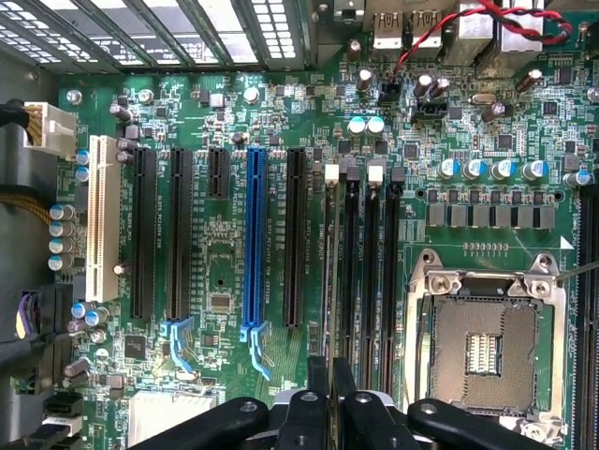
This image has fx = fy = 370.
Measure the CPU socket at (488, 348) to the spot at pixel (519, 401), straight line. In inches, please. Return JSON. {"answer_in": 1.2}
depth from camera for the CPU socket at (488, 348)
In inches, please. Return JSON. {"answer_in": 7.2}
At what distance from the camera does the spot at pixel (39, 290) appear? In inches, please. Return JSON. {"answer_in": 7.3}
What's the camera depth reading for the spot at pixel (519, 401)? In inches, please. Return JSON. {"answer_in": 7.1}
